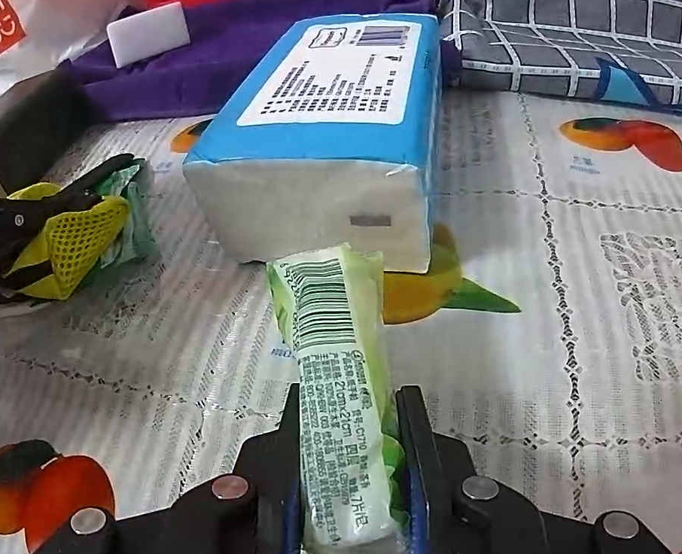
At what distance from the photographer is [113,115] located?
1.077ft

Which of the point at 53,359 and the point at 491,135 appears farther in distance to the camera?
the point at 491,135

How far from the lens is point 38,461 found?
5.67 inches

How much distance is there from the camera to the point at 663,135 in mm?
228

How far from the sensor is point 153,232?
227mm

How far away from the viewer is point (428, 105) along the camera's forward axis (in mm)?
171

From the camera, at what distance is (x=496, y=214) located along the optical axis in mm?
198

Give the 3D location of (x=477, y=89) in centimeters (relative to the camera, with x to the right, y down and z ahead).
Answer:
(8.9, -12.3, 27.8)

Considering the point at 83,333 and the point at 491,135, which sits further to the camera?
the point at 491,135

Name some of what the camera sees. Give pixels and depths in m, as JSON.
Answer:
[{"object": "blue tissue pack", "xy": [324, 131], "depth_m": 0.157}, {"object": "yellow pouch", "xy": [75, 244], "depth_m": 0.185}, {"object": "green tissue packet", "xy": [339, 372], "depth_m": 0.093}]

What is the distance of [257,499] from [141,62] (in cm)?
46.1

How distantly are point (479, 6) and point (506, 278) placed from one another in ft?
0.954

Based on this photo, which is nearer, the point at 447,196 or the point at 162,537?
the point at 162,537

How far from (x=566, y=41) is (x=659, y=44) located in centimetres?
11.8

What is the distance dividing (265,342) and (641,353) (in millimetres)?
138

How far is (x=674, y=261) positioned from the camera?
0.165 metres

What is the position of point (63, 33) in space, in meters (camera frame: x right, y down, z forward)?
(-0.333, -0.290, 0.426)

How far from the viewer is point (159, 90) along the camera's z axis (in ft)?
1.001
